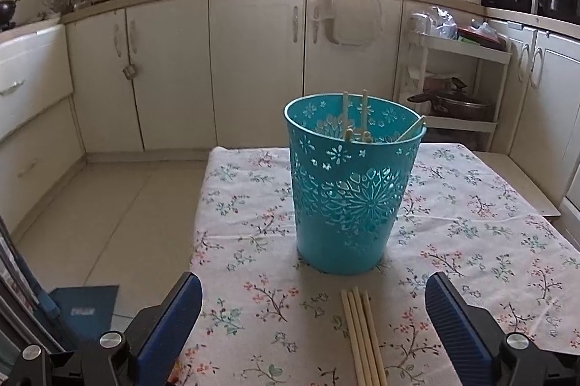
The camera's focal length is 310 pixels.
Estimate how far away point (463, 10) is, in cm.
101.0
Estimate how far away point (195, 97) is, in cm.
118.7
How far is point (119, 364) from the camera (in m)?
0.062
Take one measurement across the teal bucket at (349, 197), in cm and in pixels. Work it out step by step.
True size ≈ 19.1 cm
Opposite edges: (352, 93), (370, 269)
Size in pixels = √((370 - 352)² + (269 - 93)²) = 177 px
